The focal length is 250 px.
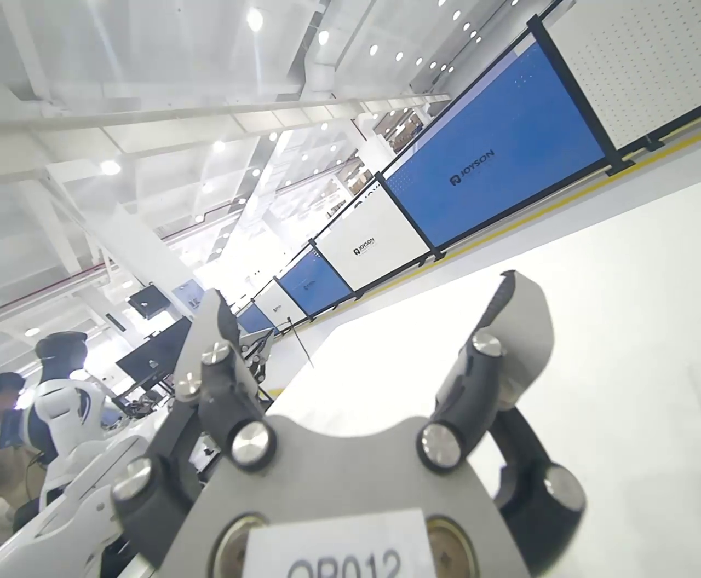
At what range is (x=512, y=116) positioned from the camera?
5.149 ft

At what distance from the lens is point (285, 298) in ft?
10.751

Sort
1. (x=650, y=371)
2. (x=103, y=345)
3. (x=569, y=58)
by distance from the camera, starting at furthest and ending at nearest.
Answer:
(x=103, y=345) > (x=569, y=58) > (x=650, y=371)

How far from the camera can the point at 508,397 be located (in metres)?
0.072

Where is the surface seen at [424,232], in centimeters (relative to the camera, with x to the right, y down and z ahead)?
(50.4, -34.4, 219.9)

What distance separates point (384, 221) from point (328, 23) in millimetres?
3636

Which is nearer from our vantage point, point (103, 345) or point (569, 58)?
point (569, 58)

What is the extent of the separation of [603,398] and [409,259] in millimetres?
2207

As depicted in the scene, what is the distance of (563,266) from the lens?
356 millimetres

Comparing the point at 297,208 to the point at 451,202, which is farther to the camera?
the point at 297,208

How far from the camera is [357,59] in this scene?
445.2cm

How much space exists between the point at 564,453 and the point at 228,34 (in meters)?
4.662

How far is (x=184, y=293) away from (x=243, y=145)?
259.8 centimetres

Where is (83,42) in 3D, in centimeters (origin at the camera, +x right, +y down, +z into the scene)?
(-276.6, -222.4, 232.1)

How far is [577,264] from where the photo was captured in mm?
341

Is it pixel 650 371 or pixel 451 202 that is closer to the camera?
pixel 650 371

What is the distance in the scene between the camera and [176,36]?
9.051 ft

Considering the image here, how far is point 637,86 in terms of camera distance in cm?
122.5

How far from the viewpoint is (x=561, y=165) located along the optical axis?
5.235 feet

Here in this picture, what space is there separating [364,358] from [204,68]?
14.554 ft

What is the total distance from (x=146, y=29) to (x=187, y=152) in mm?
1344

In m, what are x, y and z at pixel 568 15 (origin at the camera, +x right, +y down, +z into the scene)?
(0.994, -1.266, 1.201)

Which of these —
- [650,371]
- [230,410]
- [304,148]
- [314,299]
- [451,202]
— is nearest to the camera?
[230,410]
